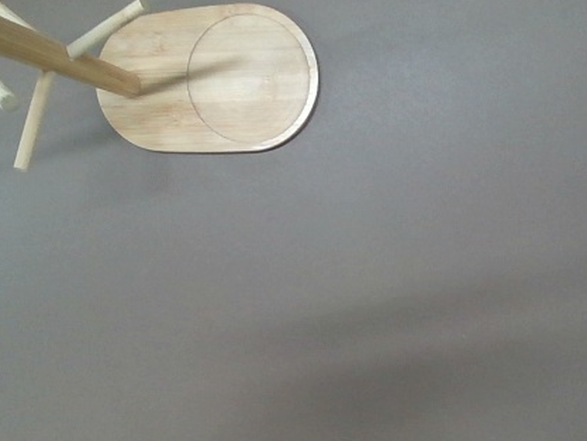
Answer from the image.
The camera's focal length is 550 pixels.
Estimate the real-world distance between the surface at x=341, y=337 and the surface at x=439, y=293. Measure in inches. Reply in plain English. The vector from the surface at x=341, y=337 to the surface at x=439, y=293 has a length of 4.4 inches.
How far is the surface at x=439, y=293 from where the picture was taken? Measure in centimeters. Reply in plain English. Measured from the camera, the surface at x=439, y=293 is 53.4 centimeters away.
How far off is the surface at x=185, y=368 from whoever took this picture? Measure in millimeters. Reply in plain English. The distance from the camera to the surface at x=185, y=368 is 587 millimeters.
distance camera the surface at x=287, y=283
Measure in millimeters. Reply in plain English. Looking through the camera, the surface at x=287, y=283 is about 561 millimeters away.
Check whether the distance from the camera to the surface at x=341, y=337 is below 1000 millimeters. yes
